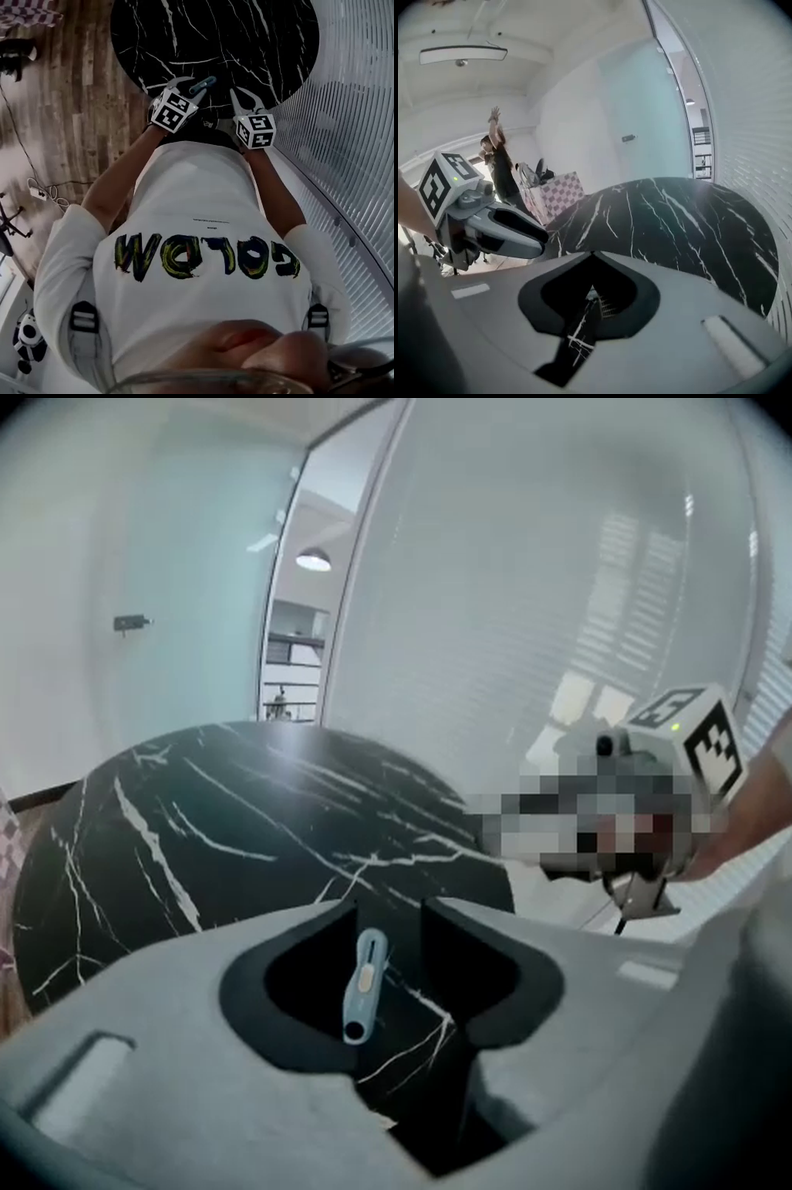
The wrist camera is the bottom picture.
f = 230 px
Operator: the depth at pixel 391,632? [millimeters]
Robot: About 613 millimeters.
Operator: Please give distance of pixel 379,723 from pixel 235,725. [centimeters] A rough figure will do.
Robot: About 43 centimeters.
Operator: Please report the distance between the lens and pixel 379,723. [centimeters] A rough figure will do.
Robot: About 73 centimeters.
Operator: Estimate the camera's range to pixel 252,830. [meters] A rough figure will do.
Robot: About 0.30 meters.
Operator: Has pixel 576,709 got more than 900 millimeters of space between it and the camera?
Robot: Nope.
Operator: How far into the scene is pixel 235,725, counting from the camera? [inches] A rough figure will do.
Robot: About 22 inches.
